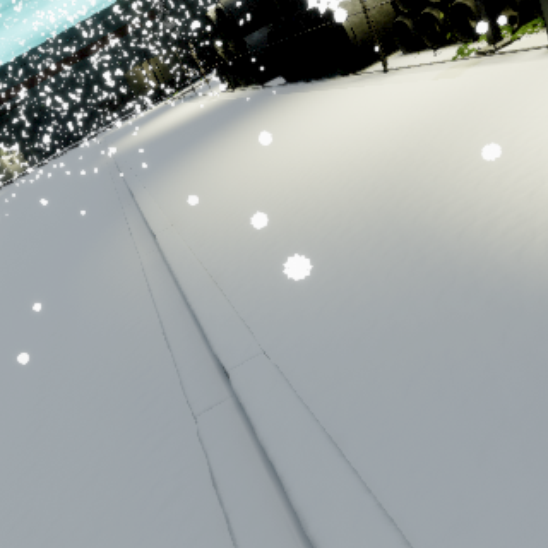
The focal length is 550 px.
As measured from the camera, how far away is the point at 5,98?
57.4m

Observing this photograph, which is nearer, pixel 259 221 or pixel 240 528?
pixel 240 528

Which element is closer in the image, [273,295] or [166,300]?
[273,295]

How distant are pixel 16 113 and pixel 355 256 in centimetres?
6359

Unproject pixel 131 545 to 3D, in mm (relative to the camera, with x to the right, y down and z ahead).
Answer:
(-935, 1755, 3426)

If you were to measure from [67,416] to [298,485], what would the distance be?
3.17 meters

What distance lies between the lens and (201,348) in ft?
17.0

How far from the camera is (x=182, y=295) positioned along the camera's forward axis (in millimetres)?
6596

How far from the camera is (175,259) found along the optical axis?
718 cm

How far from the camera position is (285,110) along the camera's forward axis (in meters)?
14.0

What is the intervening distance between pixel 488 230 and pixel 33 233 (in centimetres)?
1547

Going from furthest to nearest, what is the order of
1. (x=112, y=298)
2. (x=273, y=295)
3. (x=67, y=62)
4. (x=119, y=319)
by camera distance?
(x=67, y=62)
(x=112, y=298)
(x=119, y=319)
(x=273, y=295)

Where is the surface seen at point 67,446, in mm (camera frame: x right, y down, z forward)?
(-1899, 1579, 4757)

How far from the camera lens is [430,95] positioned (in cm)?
906

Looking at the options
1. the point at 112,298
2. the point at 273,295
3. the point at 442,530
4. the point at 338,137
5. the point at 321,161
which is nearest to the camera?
the point at 442,530

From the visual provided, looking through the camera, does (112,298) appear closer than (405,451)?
No

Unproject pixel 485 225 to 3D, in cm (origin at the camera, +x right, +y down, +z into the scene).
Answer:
(162, -39, 474)

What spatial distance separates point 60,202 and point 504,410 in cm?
2034

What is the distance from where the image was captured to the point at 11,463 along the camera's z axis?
192 inches

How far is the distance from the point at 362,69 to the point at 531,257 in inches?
479

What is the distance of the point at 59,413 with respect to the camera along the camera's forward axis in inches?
211

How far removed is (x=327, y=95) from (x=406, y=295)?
32.3 ft

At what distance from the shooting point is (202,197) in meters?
9.69
